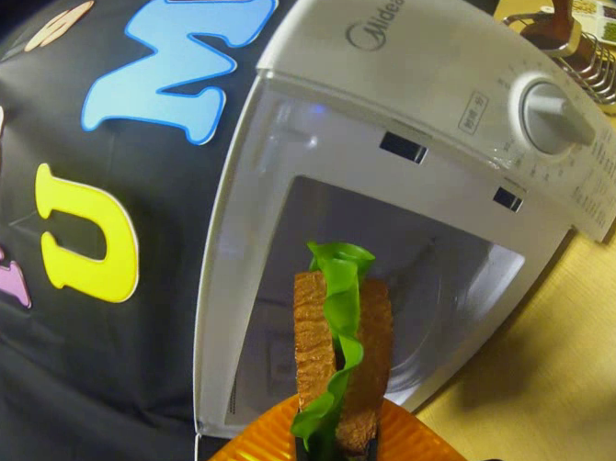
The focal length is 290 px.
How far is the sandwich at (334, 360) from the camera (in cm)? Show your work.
True size ≈ 3.7 cm
Edges: (296, 360), (391, 361)
Size in the image = √((391 - 296)² + (361 - 360)²) = 95 px
Distance from the camera = focal length × true size / size in the image = 290 × 3.7 / 95 = 11.3 cm
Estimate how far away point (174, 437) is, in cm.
56.7
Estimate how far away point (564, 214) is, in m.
0.14
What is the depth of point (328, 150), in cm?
11.2
